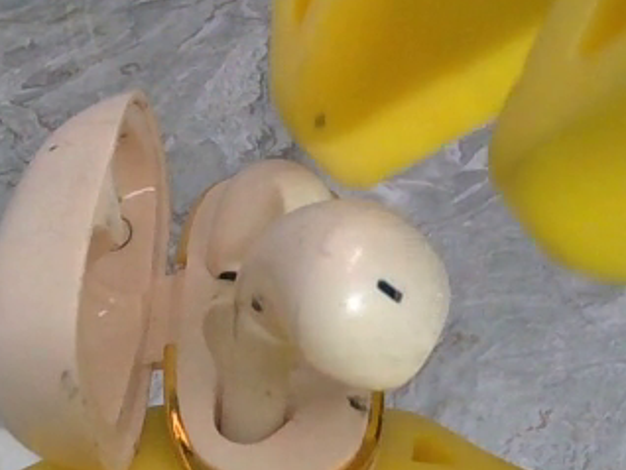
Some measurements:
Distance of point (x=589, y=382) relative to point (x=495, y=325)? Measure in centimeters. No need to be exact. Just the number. 4
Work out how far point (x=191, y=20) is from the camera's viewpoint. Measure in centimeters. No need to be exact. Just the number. 54
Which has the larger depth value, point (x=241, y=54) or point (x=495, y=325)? point (x=241, y=54)
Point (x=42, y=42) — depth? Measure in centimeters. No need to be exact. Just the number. 51
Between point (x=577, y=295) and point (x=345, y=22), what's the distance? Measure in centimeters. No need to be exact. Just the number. 33
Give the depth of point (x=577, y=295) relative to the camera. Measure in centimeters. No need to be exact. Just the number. 37
